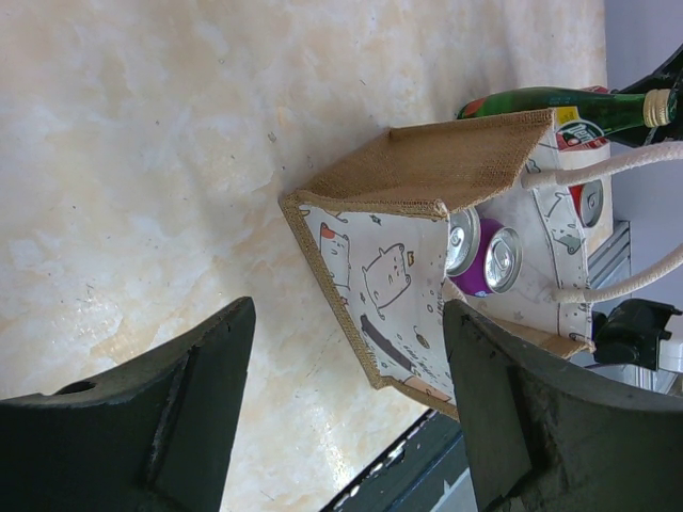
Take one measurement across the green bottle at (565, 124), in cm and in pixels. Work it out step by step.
True size ≈ 5.3 cm
Edges: (565, 149), (567, 89)
Size in pixels = sqrt((567 - 565)^2 + (149 - 89)^2) = 60 px
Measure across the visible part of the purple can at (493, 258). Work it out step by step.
True size ≈ 6.1 cm
Edges: (474, 296), (509, 228)
Size in pixels = sqrt((509 - 474)^2 + (296 - 228)^2) = 76 px
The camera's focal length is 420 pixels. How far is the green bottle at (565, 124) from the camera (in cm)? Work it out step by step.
Distance = focal length * true size / size in pixels = 420 * 5.3 / 60 = 37.1 cm
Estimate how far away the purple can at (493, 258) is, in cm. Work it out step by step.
Distance = focal length * true size / size in pixels = 420 * 6.1 / 76 = 33.7 cm
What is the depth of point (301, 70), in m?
0.33
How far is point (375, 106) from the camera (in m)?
0.38
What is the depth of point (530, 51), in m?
0.52
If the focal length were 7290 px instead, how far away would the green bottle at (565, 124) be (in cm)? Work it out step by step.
Distance = focal length * true size / size in pixels = 7290 * 5.3 / 60 = 644.0 cm
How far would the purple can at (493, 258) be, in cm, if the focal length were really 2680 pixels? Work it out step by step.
Distance = focal length * true size / size in pixels = 2680 * 6.1 / 76 = 215.1 cm
